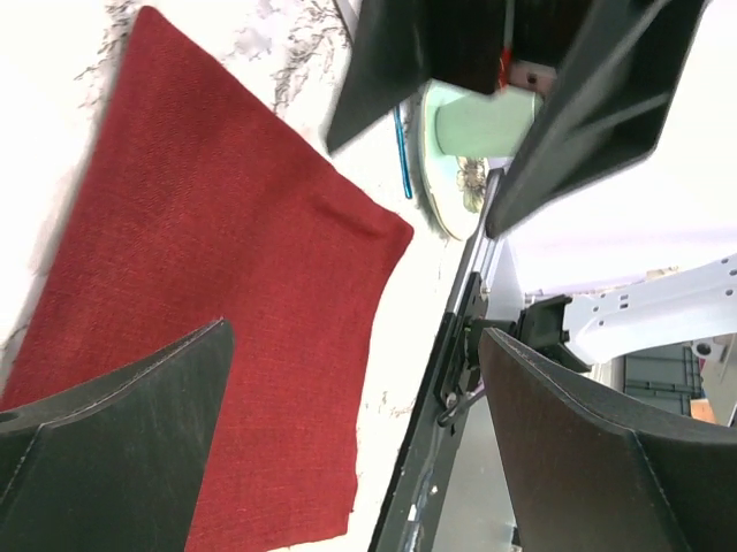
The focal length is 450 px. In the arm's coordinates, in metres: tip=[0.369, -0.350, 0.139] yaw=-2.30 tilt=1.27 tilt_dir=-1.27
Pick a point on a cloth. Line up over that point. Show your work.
Cloth: at (211, 215)
Going straight down, the gripper lands at: (147, 332)
Gap right in the image ~ 0.032 m
Gap up in the image ~ 0.061 m
Image right, in the arm's axes = (cos(yaw), sin(yaw)) = (cos(-2.30), sin(-2.30)) = (-0.666, -0.746)
Image up, in the arm's axes = (-sin(yaw), cos(yaw)) = (0.746, -0.666)
Move = gap right * image right + gap up * image up = 0.032 * (-0.666, -0.746) + 0.061 * (0.746, -0.666) = (0.024, -0.064) m
Target = tip + move = (0.369, -0.350) + (0.024, -0.064) = (0.393, -0.414) m
Length of the move = sqrt(0.024**2 + (-0.064)**2) = 0.068 m
Lined up before the move (within 0.02 m)? 0.068 >= 0.02, so no
